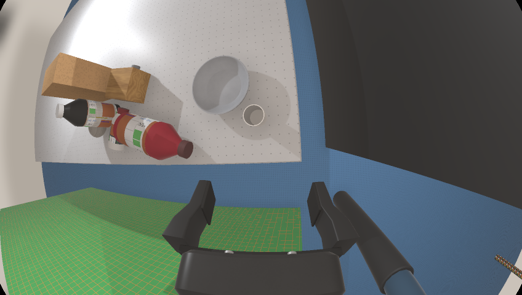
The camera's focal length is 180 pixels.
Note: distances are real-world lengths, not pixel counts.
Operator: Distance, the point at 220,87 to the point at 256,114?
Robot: 85 millimetres.
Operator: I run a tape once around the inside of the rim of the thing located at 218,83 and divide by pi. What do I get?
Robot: 102 millimetres.
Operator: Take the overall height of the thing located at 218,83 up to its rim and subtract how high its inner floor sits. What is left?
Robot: 21 millimetres.
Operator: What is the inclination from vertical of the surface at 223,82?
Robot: 90 degrees.
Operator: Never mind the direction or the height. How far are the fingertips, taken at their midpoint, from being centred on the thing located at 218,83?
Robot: 166 millimetres.
